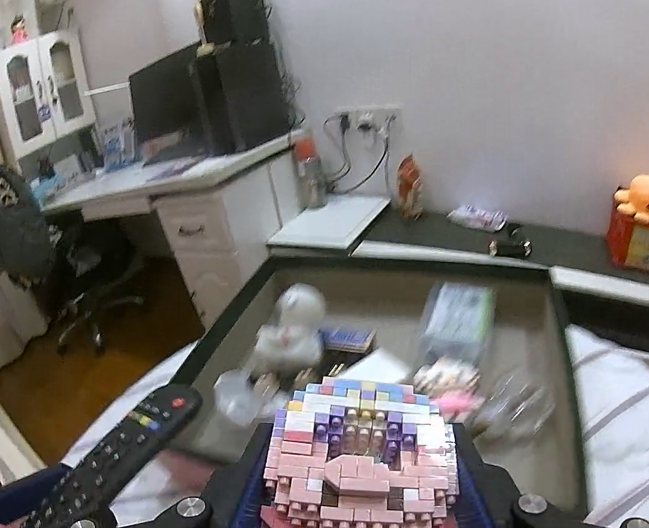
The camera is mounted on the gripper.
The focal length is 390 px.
- Which one is more in the foreground, the spot at pixel (x=370, y=86) or the spot at pixel (x=88, y=477)?
- The spot at pixel (x=88, y=477)
- Tell me whether the spot at pixel (x=418, y=174) is closer to the camera than the spot at pixel (x=628, y=395). Return a boolean.
- False
- Report the point-to-point distance between the spot at pixel (x=85, y=398) and the spot at pixel (x=628, y=395). Use metres.
- Around 1.82 meters
- What's the distance to the spot at pixel (x=85, y=398) from the camera position? Use metres.
- Around 1.39 meters
- At what distance from the camera does the spot at pixel (x=163, y=192) appear? Use metres.
- Around 1.18 meters
- What distance separates the spot at pixel (x=336, y=140) from the camera? Use metres.
- Around 1.40 meters
- What is the distance between the spot at pixel (x=370, y=86) and the spot at pixel (x=163, y=192), measured point to point? Use metres.
- Around 0.78 meters
